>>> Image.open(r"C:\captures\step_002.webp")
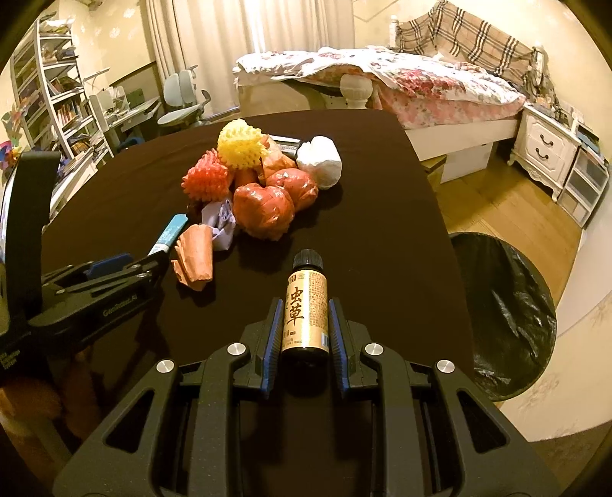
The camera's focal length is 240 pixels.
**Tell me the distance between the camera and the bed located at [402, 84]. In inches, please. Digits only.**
22.1

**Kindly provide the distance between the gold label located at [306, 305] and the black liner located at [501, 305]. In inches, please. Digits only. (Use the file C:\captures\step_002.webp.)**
14.6

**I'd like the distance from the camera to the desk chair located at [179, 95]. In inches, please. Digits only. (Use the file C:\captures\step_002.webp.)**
67.4

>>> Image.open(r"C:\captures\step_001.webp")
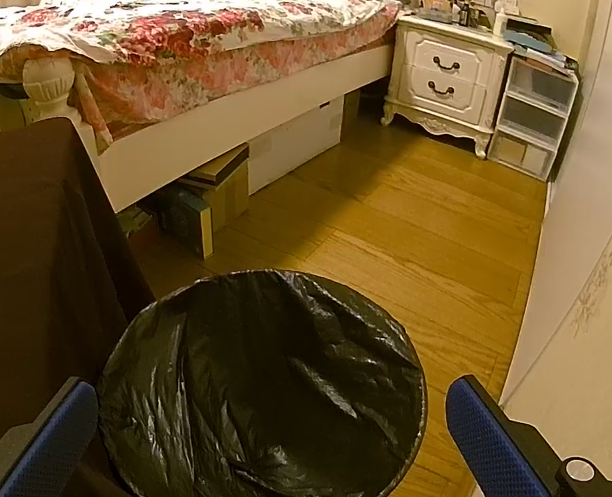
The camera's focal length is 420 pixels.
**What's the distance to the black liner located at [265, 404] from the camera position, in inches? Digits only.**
15.7

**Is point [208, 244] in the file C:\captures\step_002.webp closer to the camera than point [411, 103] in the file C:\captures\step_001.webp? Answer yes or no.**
Yes.

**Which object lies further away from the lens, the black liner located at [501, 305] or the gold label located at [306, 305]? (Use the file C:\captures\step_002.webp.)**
black liner

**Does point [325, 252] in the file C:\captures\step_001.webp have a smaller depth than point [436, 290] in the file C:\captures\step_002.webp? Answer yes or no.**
No.

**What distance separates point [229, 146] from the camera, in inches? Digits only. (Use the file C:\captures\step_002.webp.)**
7.3

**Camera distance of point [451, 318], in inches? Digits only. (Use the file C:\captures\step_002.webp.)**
4.8

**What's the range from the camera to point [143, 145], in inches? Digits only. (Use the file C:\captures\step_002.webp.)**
18.0

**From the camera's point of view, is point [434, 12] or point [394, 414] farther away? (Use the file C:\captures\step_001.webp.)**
point [434, 12]

